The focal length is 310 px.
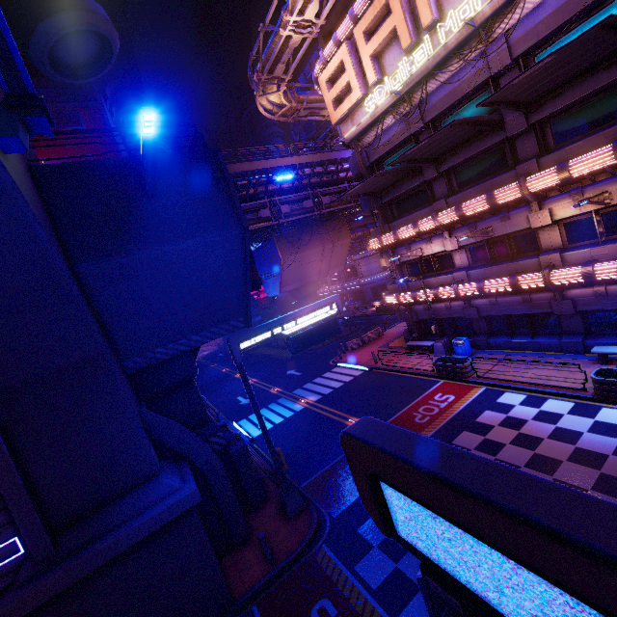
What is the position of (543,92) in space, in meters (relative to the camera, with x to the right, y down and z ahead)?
(10.12, -9.33, 13.30)

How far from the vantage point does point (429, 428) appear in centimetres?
1456

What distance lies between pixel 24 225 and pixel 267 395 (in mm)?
22815

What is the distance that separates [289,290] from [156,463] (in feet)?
101

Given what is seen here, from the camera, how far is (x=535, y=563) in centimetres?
133

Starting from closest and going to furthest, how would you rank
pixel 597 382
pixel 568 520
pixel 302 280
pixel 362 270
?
pixel 568 520 → pixel 597 382 → pixel 302 280 → pixel 362 270

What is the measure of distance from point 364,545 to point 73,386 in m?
9.84

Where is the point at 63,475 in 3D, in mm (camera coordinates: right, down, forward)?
(-6248, 4259, 7855)

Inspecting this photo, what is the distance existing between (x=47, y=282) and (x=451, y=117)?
2083cm

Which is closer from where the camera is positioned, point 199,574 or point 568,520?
point 568,520

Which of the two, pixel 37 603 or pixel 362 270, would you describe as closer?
pixel 37 603

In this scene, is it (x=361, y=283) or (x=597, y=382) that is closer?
(x=597, y=382)

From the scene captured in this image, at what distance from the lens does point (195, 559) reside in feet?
28.9

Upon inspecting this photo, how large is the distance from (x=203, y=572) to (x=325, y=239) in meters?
28.7

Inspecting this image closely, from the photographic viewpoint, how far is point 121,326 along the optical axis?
9945 mm

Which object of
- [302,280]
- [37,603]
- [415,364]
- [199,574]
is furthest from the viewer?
[302,280]

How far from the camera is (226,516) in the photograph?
11.1 m

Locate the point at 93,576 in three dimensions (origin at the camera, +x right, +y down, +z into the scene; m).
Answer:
(-5.35, 6.65, 7.66)

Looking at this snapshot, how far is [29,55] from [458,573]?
14124 mm

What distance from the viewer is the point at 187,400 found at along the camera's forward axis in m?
12.8

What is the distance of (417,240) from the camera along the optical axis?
72.3 ft

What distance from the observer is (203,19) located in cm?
6562

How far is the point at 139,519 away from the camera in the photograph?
8.07 metres
